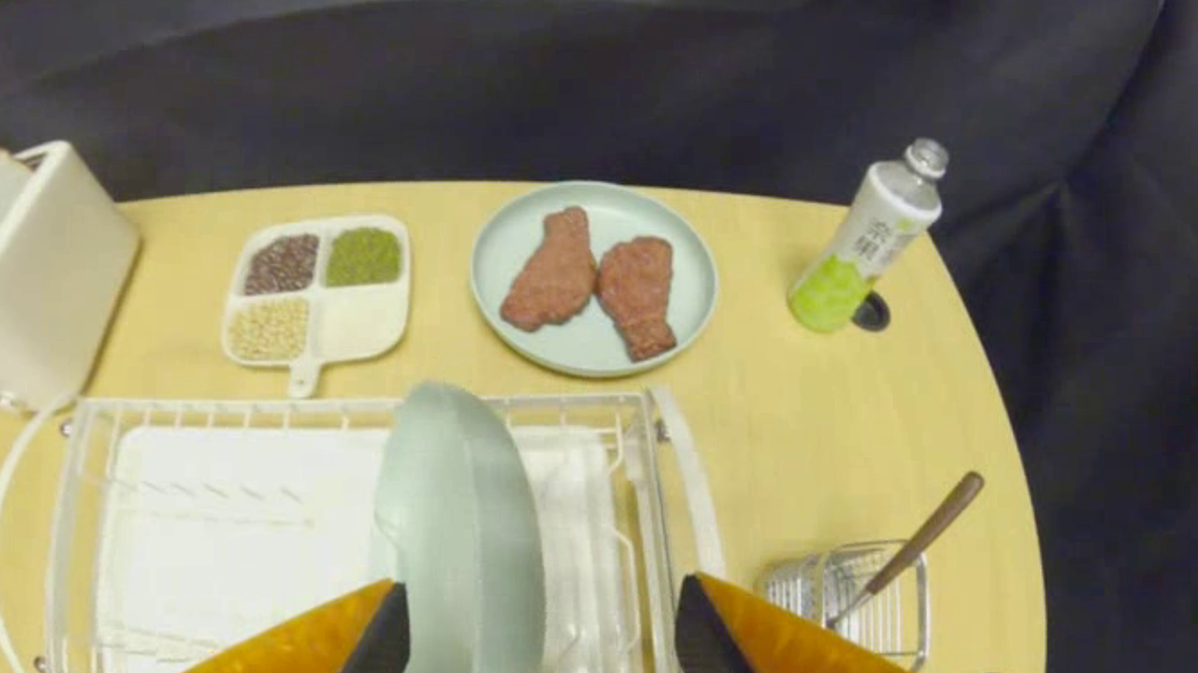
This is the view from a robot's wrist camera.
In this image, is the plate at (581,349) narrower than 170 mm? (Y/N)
N.
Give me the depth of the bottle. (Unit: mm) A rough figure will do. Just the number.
337
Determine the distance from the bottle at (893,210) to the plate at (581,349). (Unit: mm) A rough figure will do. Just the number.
268
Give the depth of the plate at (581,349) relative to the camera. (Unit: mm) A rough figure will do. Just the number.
455
